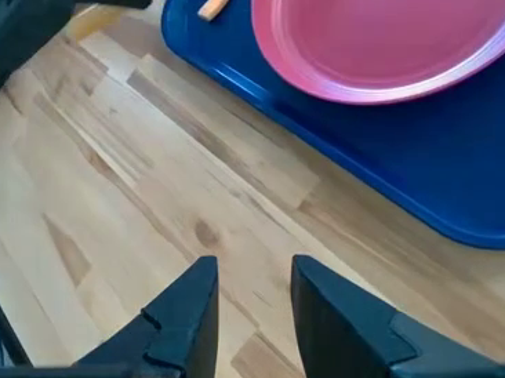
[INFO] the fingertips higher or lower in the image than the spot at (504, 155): lower
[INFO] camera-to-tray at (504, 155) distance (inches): 13.0
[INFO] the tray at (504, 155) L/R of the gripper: right
